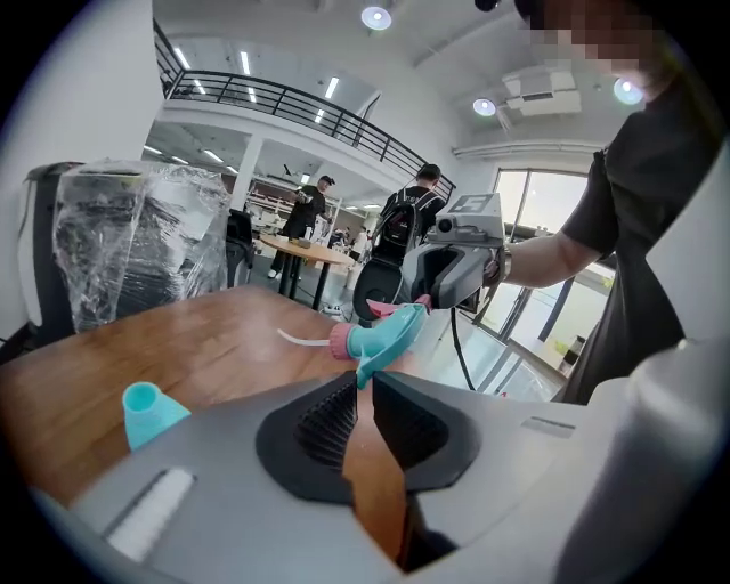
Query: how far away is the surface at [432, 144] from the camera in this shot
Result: around 372 centimeters
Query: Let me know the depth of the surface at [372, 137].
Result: around 317 centimeters
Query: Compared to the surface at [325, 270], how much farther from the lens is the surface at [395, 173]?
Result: around 169 centimeters
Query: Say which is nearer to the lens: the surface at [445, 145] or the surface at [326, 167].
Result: the surface at [326, 167]
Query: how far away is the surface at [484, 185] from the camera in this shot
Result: around 378 centimeters
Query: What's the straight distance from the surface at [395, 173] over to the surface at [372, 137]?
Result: around 103 centimeters
